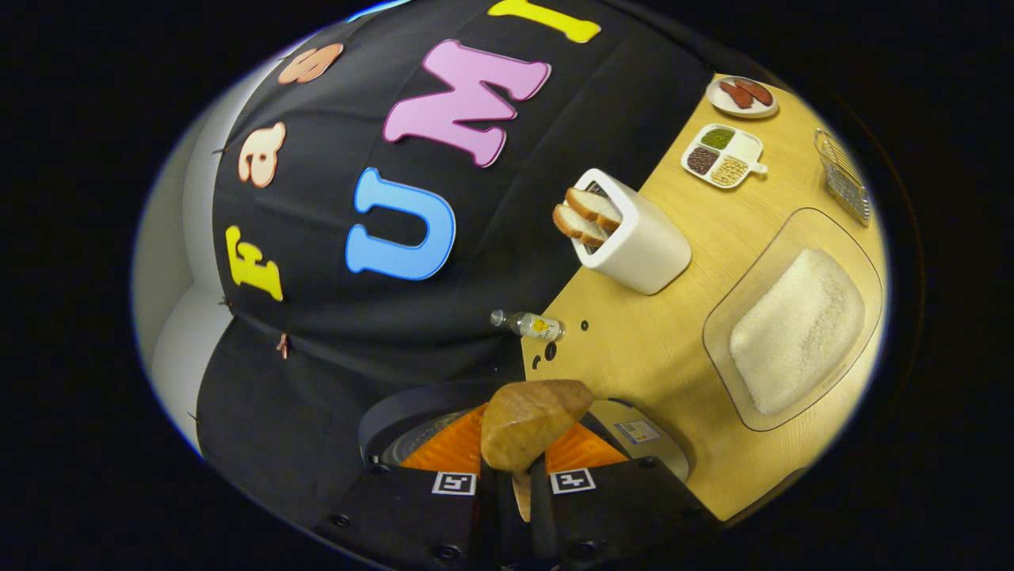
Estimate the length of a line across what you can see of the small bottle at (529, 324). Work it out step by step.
Physical size ≈ 19.2 cm
Endpoints: (491, 315), (562, 333)
Size in pixels = √((562 - 491)² + (333 - 315)²) = 73 px
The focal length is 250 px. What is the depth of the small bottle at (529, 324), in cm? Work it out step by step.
Depth = focal length · physical size / size in pixels = 250 · 19.2 / 73 = 65.8 cm
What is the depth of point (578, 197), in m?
0.367
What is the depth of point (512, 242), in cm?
61.7
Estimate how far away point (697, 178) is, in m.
0.338
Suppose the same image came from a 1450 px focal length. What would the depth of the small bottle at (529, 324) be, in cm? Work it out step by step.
Depth = focal length · physical size / size in pixels = 1450 · 19.2 / 73 = 381.4 cm
